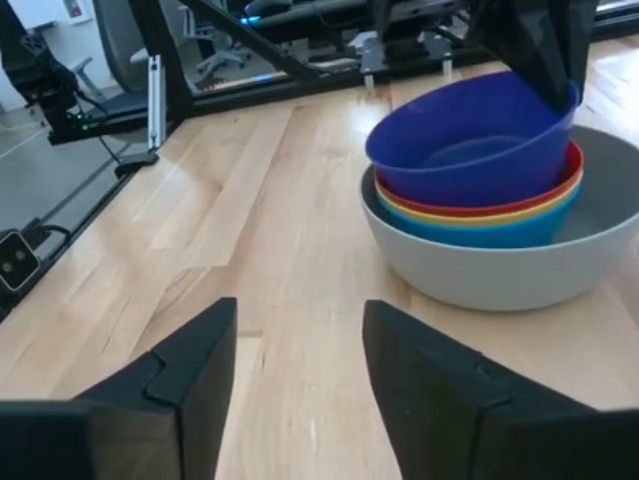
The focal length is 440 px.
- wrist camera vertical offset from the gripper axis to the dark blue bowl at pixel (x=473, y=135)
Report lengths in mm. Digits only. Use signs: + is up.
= 17
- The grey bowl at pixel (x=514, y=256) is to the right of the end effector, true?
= Yes.
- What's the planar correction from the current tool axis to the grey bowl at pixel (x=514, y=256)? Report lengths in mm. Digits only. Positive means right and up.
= (113, -29)
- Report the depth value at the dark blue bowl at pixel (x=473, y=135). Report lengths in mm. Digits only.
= 305
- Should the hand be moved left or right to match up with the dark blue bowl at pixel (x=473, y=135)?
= right
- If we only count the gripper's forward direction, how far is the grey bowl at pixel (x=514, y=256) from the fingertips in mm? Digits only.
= 106
